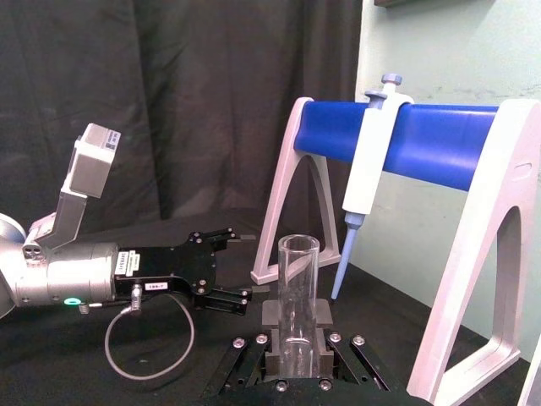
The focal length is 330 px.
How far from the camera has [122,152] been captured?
685 millimetres

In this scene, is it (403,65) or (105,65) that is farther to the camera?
(403,65)

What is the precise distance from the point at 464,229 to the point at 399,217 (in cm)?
61.9

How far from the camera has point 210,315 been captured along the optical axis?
444mm

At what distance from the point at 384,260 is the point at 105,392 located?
0.77 metres

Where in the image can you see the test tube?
[297, 292]

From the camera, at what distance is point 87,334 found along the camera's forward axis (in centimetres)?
40.6

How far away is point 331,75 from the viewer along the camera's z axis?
0.79 metres

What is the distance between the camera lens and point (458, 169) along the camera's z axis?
27.7cm

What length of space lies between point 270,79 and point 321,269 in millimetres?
463

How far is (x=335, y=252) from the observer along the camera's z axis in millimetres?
594

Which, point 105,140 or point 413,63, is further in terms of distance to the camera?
point 413,63

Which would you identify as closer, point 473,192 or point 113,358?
point 473,192

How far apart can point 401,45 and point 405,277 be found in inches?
22.45

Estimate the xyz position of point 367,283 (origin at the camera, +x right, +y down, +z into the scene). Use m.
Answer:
(0.154, 0.127, 0.527)

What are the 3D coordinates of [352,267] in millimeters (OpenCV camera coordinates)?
(142, 111, 576)

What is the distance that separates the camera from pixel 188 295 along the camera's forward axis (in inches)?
13.15

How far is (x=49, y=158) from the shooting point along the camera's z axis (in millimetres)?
630
